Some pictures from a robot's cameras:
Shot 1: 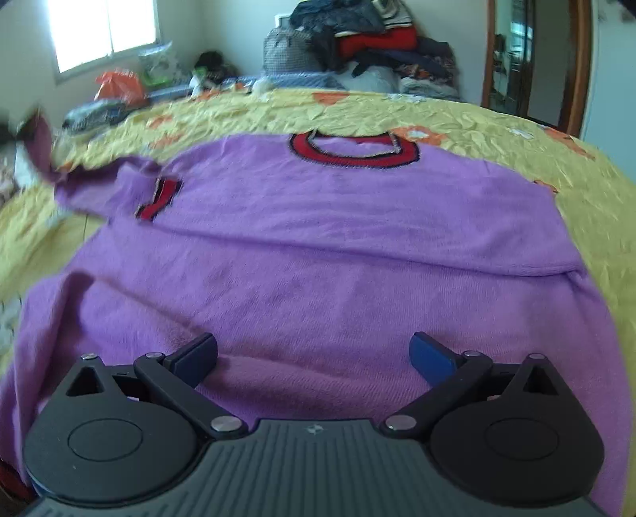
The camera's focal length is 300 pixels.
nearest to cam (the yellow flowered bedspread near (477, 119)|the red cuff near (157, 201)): the red cuff
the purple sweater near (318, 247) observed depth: 21.9 cm
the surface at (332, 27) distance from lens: 149.9 cm
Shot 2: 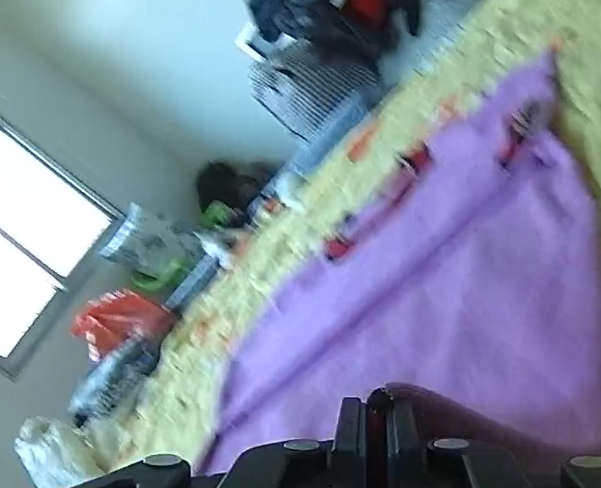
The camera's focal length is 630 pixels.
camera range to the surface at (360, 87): 237.4 cm
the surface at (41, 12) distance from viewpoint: 328.2 cm
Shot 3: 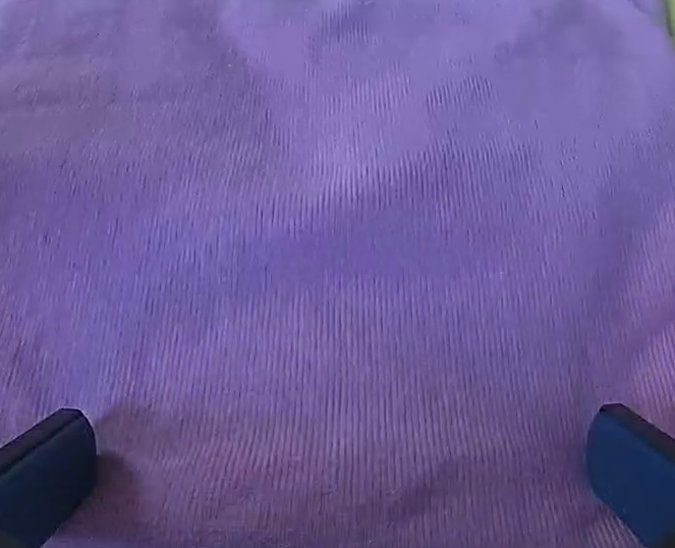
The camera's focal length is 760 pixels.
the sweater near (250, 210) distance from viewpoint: 18.5 cm
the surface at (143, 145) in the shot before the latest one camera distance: 360.2 cm
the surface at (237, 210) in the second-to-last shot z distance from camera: 328.7 cm
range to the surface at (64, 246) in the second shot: 303.0 cm
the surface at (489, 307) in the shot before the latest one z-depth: 33.1 cm
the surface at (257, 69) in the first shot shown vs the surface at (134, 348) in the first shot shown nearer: the surface at (134, 348) in the first shot shown
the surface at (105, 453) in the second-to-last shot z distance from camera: 116.0 cm
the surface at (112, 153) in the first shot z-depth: 46.1 cm
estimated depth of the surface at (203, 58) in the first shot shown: 228.7 cm
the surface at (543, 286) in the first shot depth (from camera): 16.7 cm
